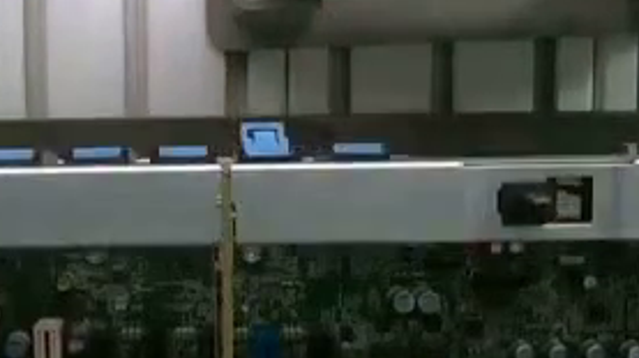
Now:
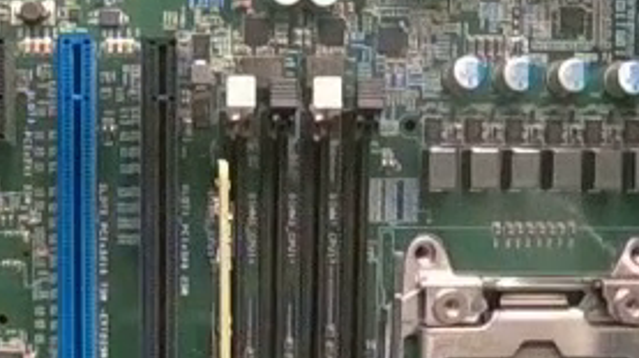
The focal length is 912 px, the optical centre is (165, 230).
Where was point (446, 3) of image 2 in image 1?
[510, 303]
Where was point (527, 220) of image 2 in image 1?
out of view
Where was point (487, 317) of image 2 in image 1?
out of view
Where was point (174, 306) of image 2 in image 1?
out of view
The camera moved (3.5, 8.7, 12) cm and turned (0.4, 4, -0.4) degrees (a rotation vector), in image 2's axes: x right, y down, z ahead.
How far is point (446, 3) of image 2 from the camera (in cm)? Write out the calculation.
Match in image 1: (510, 303)
Lens distortion: small
Corrected for the turn = (510, 303) rotated by (-0.4, -4, 0.4) degrees = (439, 310)
Disparity in y = 310 − 3 = 307 px
Pixels from centre = 310 − 230 = 80 px
Depth = (focal length × move down − pixels from centre × move ahead) / disparity = (912 × 8.7 − 80 × 12) / 307 = (7934.4 − 960) / 307 = 6974.4 / 307 = 22.7 cm
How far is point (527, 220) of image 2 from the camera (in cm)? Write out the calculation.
Match in image 1: out of view, so can't triangulate
Depth ≈ 22.9 cm
